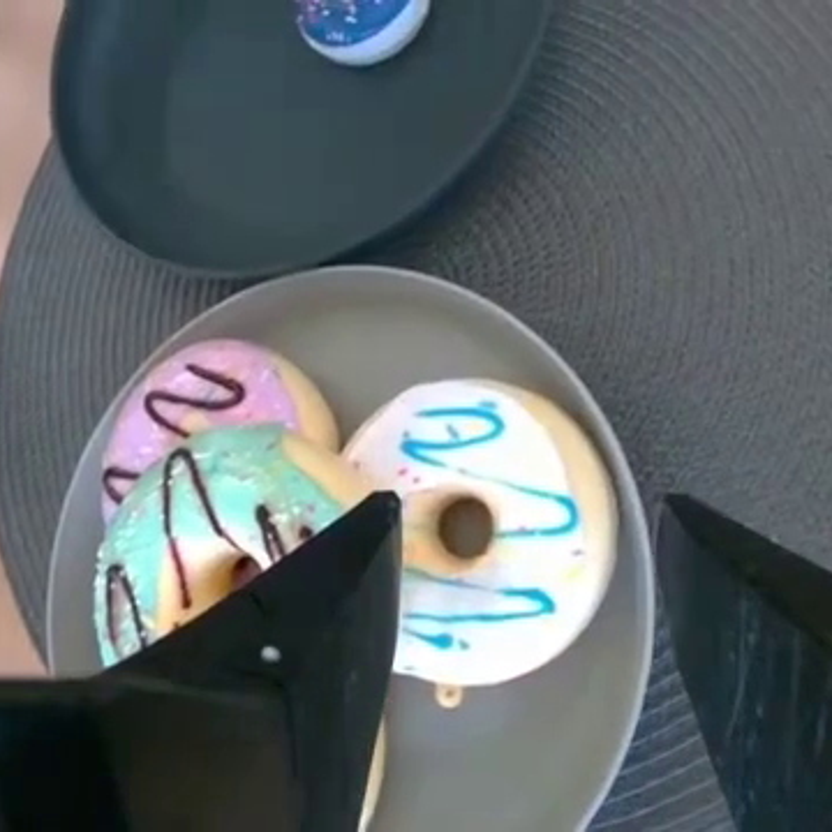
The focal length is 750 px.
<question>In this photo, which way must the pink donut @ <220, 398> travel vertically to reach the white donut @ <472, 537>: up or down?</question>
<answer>Down</answer>
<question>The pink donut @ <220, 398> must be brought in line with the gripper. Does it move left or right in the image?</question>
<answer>Right</answer>
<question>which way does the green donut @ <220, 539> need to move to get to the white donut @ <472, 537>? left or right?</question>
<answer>Right</answer>
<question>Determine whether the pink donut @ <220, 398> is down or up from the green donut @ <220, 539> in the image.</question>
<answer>Up</answer>
